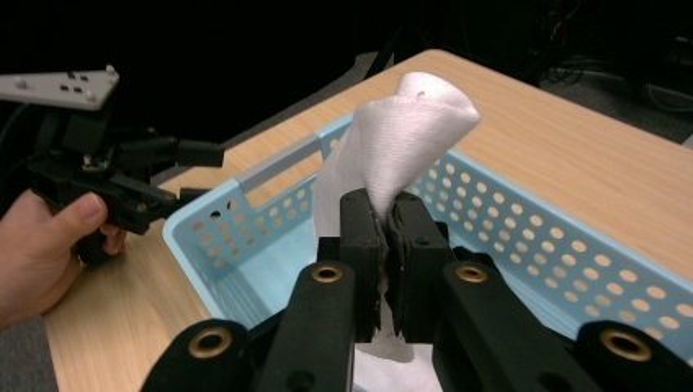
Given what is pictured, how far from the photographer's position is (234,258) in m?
0.307

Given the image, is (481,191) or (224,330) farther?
(481,191)

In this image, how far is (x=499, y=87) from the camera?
1.610ft

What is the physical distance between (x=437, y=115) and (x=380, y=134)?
0.061 feet

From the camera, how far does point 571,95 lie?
1.555 m

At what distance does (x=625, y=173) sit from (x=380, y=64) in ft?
3.779

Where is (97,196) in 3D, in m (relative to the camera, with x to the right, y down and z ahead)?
(-0.172, 0.001, 0.244)

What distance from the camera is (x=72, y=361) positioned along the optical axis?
0.272 m

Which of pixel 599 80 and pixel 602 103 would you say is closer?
pixel 602 103

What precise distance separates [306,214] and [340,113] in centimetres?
18.7

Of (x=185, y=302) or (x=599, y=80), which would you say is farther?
(x=599, y=80)

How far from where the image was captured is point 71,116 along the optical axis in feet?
0.777

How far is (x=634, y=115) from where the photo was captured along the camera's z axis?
1.435m

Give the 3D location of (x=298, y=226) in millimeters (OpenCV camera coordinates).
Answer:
(-46, 29, 341)

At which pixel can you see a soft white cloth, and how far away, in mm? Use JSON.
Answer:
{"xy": [407, 131], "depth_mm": 104}

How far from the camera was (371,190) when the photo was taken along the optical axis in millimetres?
116

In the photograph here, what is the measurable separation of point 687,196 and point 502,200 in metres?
0.225

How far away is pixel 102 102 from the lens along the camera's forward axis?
0.243 m
